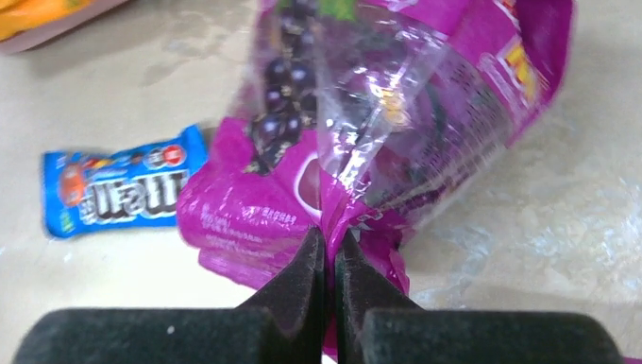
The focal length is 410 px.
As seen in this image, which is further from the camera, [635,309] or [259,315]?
[635,309]

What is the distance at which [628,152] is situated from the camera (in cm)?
19.4

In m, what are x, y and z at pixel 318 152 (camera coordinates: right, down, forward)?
(-0.001, -0.009, 0.125)

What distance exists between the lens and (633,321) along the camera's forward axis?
18.6cm

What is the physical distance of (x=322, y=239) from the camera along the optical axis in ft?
0.413

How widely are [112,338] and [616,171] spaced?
9.02 inches

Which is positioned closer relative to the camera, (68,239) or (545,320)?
(545,320)

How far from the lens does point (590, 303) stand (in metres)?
0.193

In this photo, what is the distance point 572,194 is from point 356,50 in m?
0.146

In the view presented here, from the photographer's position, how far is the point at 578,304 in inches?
7.65

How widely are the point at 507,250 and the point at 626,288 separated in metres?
0.056

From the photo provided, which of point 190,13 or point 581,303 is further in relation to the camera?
point 190,13

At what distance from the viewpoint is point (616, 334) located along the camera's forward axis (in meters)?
0.188

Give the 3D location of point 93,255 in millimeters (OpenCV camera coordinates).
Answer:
(-163, 53, 296)

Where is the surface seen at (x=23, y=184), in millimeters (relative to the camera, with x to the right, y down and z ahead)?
(-234, 2, 326)

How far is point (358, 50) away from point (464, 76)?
0.103 feet

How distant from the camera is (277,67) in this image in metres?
0.143

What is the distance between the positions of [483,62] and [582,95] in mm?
122

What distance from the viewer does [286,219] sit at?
139 mm

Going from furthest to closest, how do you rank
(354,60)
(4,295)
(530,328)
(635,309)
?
1. (4,295)
2. (635,309)
3. (354,60)
4. (530,328)

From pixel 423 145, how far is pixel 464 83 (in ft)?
0.070

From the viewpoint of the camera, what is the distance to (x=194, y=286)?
0.266 metres

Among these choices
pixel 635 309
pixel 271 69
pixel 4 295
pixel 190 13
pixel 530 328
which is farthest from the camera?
pixel 4 295
